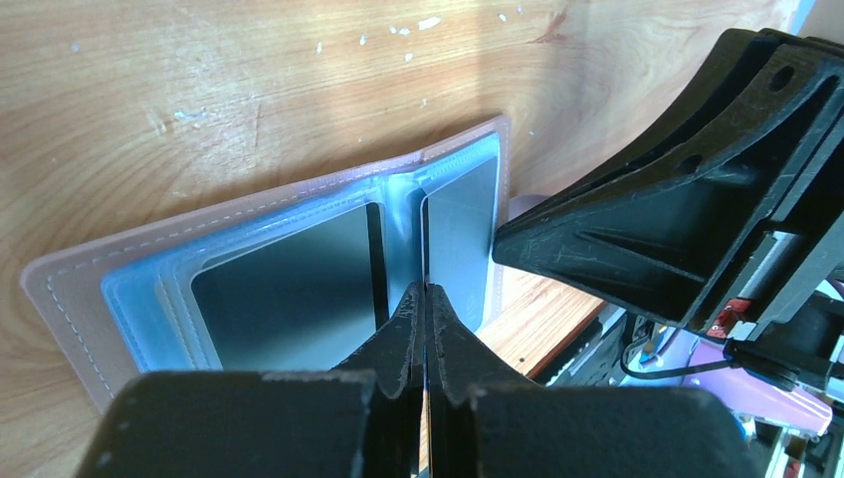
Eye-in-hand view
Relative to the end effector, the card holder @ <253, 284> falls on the left.
